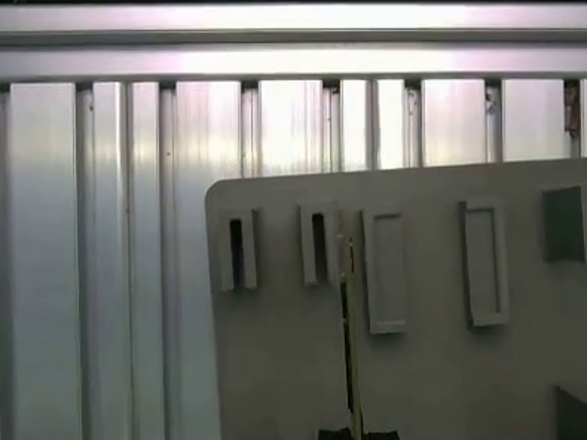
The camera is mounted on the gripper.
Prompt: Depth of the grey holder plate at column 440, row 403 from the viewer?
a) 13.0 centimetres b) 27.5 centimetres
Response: b)

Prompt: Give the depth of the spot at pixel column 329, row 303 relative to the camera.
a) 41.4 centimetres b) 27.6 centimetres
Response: b)

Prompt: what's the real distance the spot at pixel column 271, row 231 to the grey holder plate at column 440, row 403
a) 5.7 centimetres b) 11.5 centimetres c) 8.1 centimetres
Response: b)

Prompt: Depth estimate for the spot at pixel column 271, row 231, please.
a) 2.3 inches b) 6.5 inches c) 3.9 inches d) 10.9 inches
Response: d)

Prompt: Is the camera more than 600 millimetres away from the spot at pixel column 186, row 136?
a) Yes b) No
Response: b)

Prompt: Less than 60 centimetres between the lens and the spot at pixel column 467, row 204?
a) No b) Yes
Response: b)

